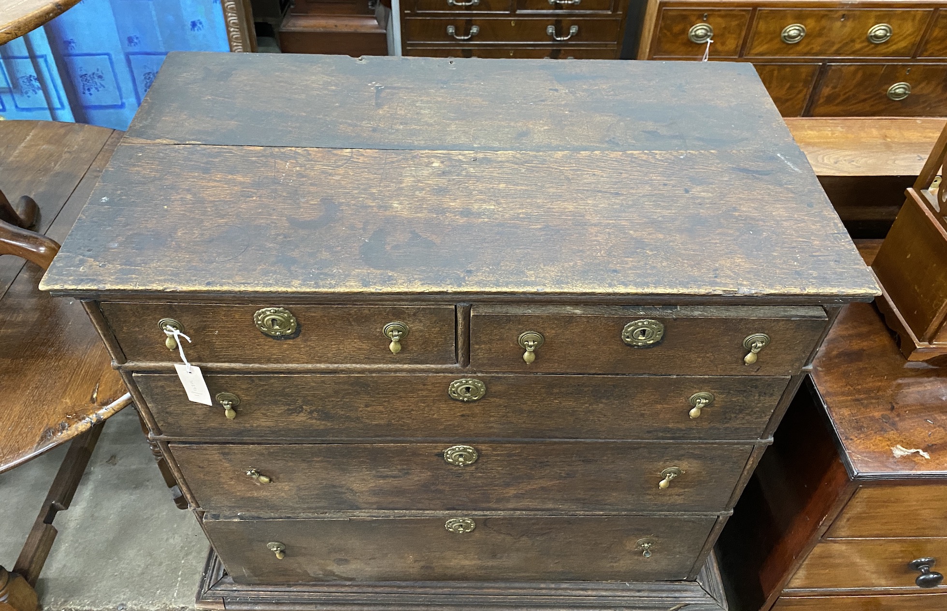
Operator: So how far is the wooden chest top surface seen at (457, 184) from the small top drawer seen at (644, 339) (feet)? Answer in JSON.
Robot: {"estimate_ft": 1.1}
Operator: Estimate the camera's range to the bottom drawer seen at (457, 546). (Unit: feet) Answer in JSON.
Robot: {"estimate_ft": 4.9}
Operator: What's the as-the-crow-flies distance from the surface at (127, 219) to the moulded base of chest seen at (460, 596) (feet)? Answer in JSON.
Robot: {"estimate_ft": 2.9}
